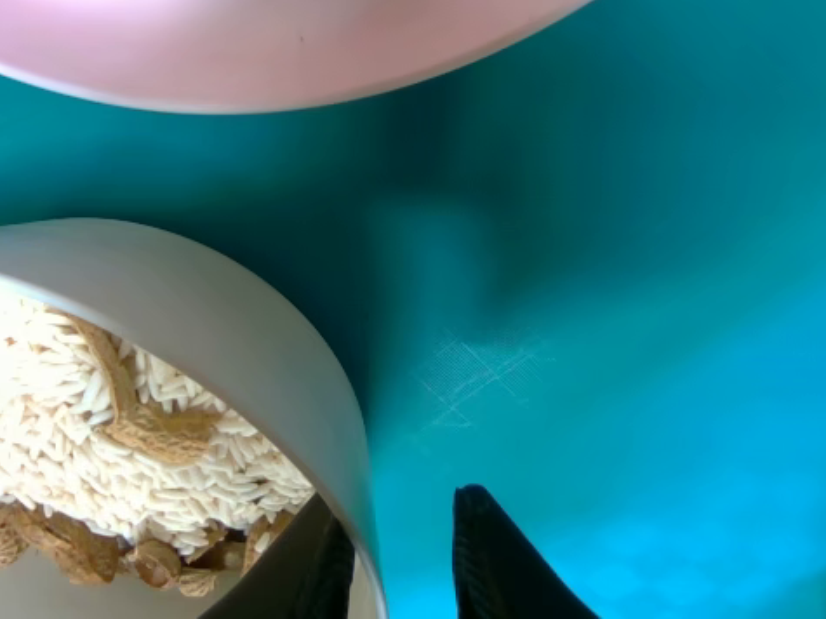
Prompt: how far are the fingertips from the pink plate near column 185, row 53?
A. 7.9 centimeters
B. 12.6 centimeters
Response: A.

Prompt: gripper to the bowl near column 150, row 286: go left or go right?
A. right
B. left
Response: B.

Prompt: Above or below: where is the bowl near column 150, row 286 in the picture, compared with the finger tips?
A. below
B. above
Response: B.

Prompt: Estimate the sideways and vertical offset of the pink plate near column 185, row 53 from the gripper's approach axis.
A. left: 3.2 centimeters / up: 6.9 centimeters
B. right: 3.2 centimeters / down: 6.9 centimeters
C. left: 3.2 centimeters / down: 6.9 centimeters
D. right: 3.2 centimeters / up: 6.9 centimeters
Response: A.

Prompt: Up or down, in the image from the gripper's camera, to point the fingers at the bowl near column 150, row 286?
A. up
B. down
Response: A.

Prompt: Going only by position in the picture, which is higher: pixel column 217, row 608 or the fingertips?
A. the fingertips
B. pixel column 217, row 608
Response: A.

